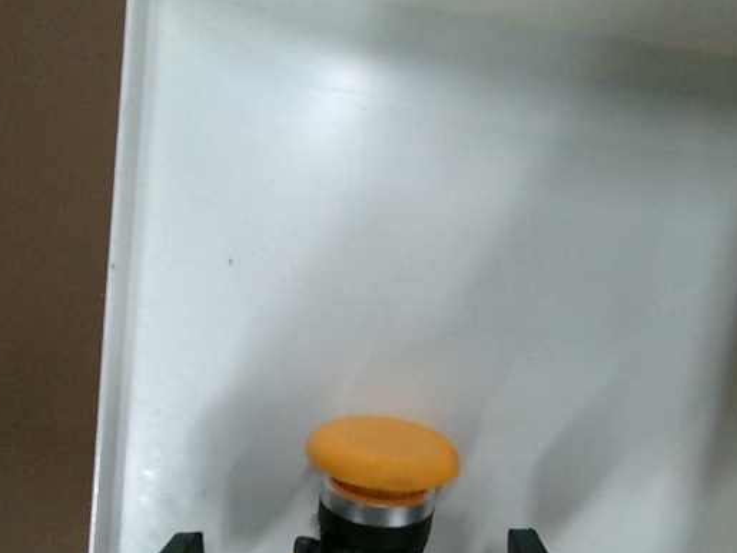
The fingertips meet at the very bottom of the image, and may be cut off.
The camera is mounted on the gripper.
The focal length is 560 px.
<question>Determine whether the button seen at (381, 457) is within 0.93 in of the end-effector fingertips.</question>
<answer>no</answer>
